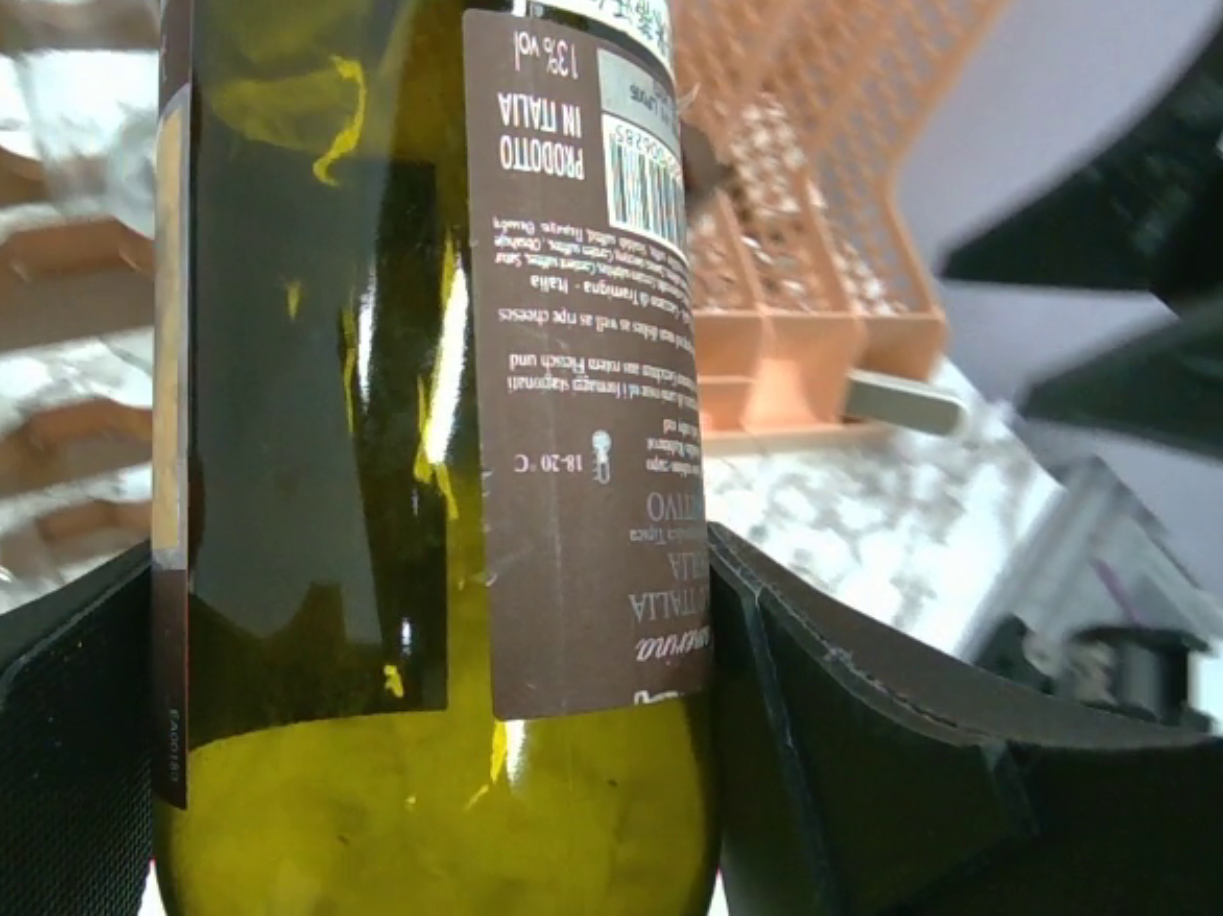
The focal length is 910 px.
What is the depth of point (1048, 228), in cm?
31.1
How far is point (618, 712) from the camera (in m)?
0.094
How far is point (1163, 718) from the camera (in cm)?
47.1
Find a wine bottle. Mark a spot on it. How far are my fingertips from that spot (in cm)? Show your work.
Where the fingertips would meet: pixel (442, 540), depth ≈ 14.9 cm
Wine bottle: pixel (430, 572), depth ≈ 9.1 cm
Forward = object depth - fingertip depth = 9.1 - 14.9 = -5.8 cm
Right of the fingertips ≈ 0.2 cm
Down from the fingertips ≈ -0.4 cm
Straight-line distance = sqrt(forward^2 + right^2 + down^2) = sqrt((-5.8)^2 + 0.2^2 + (-0.4)^2) = 5.8 cm
